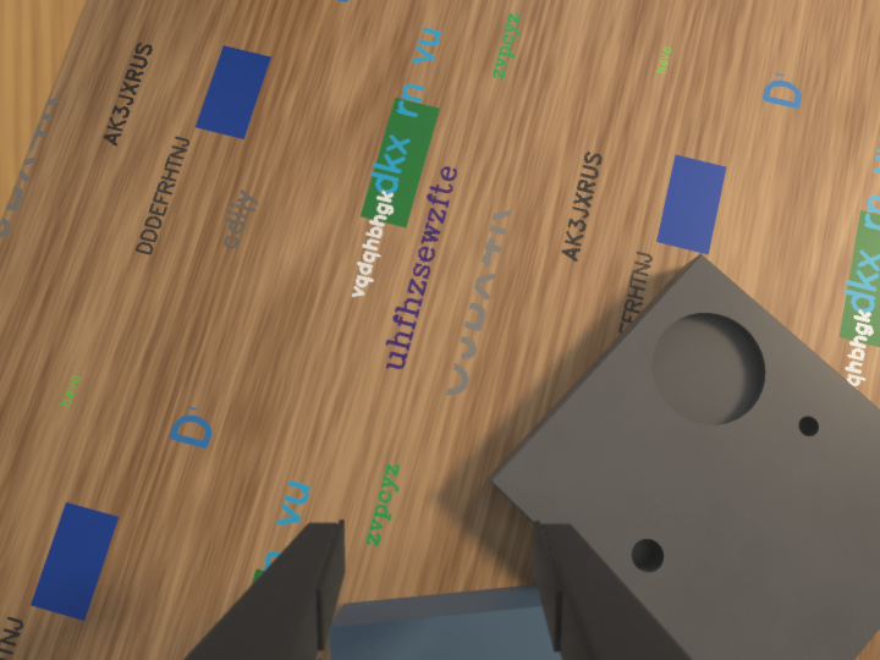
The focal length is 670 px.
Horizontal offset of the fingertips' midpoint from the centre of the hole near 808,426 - 0.111 m
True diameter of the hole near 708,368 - 0.034 m
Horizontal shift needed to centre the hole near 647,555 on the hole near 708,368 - 0.057 m
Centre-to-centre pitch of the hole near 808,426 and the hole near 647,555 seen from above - 0.061 m
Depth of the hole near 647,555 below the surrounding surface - 0.009 m
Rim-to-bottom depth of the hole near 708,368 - 0.005 m
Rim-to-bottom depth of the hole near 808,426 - 0.005 m
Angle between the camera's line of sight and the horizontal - 80 degrees
